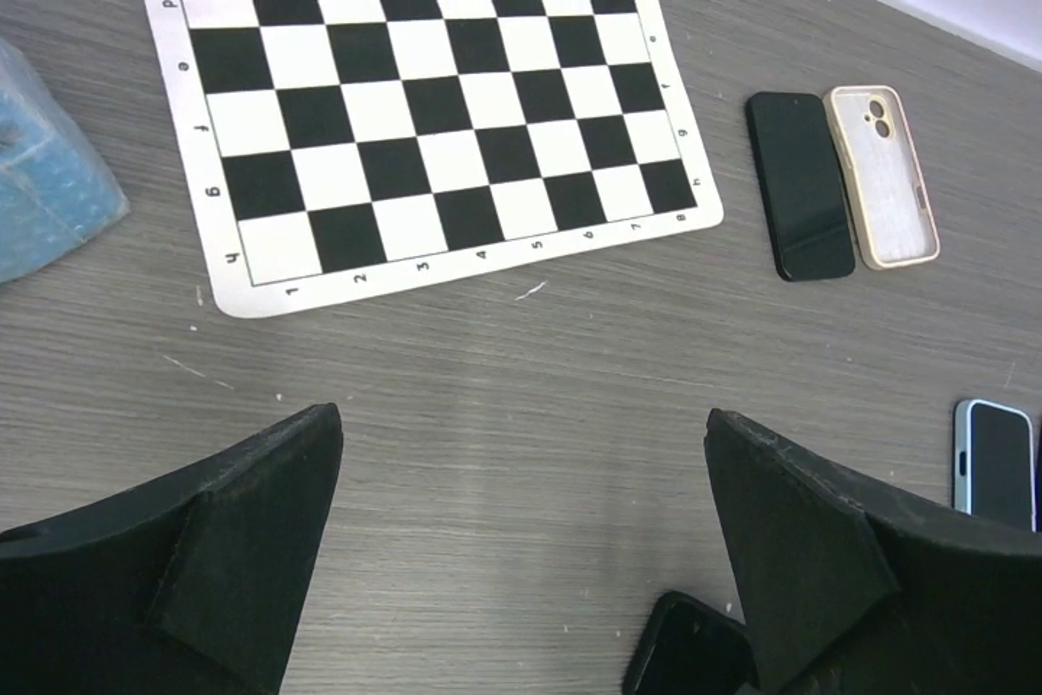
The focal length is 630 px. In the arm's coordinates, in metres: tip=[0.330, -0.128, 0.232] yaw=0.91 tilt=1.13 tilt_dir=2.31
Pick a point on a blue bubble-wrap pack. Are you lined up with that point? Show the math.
Blue bubble-wrap pack: at (19, 188)
Going straight down, the gripper lands at: (390, 464)
Gap right in the image: about -0.168 m
Gap up in the image: about 0.107 m
Image right, in the arm's axes = (cos(yaw), sin(yaw)) = (cos(0.91), sin(0.91)) = (0.614, 0.790)
Image up, in the arm's axes = (-sin(yaw), cos(yaw)) = (-0.790, 0.614)
Move = gap right * image right + gap up * image up = -0.168 * (0.614, 0.790) + 0.107 * (-0.790, 0.614) = (-0.188, -0.067) m
Target = tip + move = (0.330, -0.128) + (-0.188, -0.067) = (0.142, -0.195) m
Distance to move = sqrt((-0.188)^2 + (-0.067)^2) = 0.200 m
Lined up (within 0.02 m)? 0.200 >= 0.02, so no
